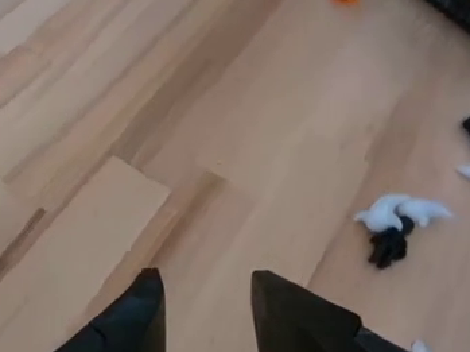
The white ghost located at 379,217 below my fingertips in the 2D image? no
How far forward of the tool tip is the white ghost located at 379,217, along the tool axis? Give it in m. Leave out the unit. 0.145
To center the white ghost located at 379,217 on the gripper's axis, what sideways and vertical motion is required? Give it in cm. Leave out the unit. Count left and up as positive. (-10.9, -3.2)
